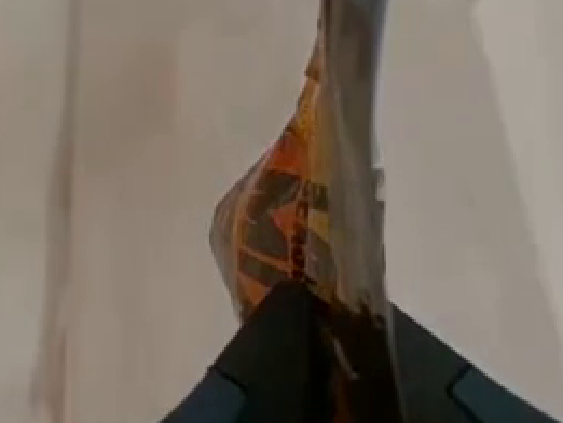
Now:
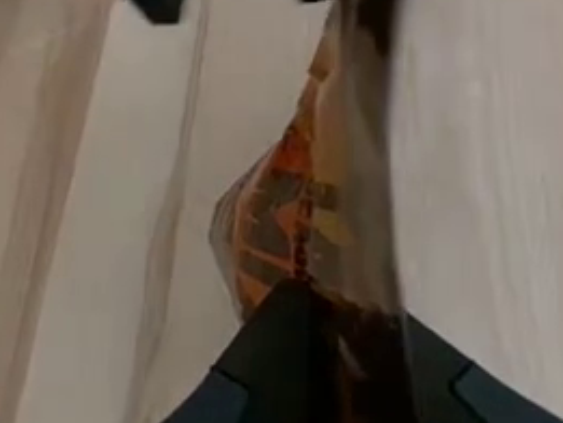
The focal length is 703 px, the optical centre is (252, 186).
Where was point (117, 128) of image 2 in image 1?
[10, 93]
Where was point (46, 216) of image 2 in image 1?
out of view
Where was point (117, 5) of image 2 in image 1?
out of view
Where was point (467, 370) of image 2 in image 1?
on the gripper
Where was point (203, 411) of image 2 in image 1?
on the gripper
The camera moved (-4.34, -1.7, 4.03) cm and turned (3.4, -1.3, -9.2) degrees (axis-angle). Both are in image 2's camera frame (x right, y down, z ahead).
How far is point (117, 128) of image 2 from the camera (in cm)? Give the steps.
Match in image 1: (10, 93)
Lens distortion: small
With the camera's turn undone = (10, 93) rotated by (-3.4, 1.3, 9.2) degrees = (44, 100)
Disparity in x = 44 - 117 = -73 px
Pixels from centre = 44 - 252 = -208 px
Depth = (focal length × move right - pixels from centre × move ahead) / disparity = (703 × (-4.34) - (-208) × 4.03) / (-73) = (-3051.02 - (-838.24)) / (-73) = -2212.78 / (-73) = 30.3 cm
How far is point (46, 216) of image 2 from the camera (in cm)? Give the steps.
Match in image 1: out of view, so can't triangulate
Depth ≈ 27.9 cm
